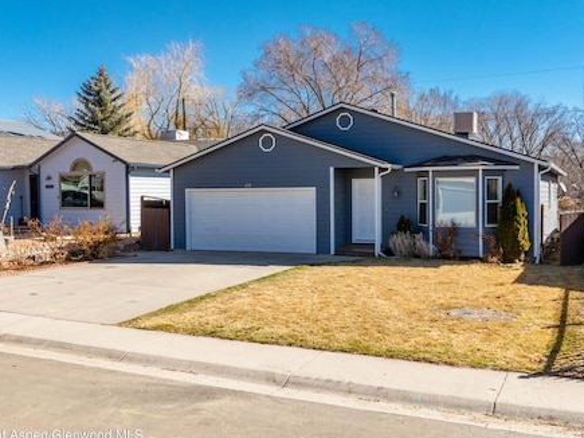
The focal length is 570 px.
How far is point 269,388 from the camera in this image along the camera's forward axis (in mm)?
6123

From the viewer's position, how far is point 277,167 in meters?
17.3

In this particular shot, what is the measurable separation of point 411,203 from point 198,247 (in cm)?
704

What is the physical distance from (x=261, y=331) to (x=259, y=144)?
10.2 m

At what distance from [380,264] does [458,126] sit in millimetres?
6231

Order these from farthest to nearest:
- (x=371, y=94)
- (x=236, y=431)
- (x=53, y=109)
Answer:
(x=53, y=109) → (x=371, y=94) → (x=236, y=431)

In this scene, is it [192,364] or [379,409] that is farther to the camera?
[192,364]

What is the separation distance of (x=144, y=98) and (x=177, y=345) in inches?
1679

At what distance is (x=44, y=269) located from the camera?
14.9 m

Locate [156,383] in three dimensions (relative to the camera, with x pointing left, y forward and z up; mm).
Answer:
(1459, 6293, -1777)

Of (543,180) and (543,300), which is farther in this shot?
(543,180)

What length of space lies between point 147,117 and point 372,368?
1770 inches

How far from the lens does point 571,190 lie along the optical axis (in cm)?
4791

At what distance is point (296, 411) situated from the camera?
17.7 feet

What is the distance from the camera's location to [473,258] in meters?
15.7

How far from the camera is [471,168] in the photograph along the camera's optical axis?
49.8 feet

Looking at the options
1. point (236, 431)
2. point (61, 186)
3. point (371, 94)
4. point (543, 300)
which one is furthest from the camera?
point (371, 94)

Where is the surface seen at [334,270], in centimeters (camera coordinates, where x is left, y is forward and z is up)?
(-105, 1381, -125)

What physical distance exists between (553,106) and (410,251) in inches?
1476

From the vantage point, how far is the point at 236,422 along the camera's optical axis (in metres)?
5.13

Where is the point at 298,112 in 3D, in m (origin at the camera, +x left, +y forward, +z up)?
(-0.51, 41.71, 7.78)

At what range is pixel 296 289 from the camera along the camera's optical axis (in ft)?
37.2

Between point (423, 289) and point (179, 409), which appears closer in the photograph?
point (179, 409)
